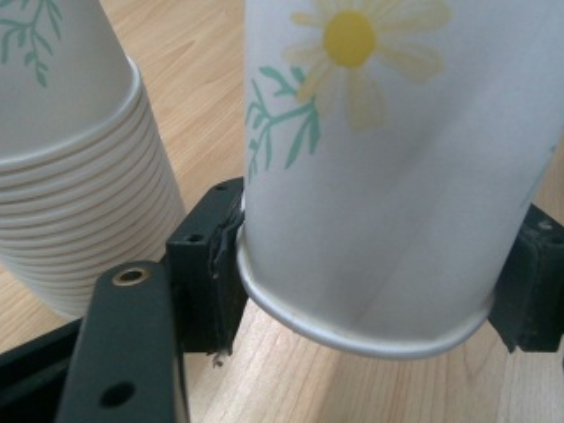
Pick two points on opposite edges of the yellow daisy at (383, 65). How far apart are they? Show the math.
Actual size ≈ 2.1 cm
Endpoints: (291, 65), (441, 65)
Size in pixels = 441 − 291 = 150 px
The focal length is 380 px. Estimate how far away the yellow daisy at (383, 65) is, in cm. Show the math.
Distance = focal length × actual size / size in pixels = 380 × 2.1 / 150 = 5.3 cm
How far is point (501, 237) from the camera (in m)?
0.069
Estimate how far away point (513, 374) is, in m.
0.171
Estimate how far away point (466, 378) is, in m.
0.168
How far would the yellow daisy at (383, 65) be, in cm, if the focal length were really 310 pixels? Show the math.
Distance = focal length × actual size / size in pixels = 310 × 2.1 / 150 = 4.3 cm
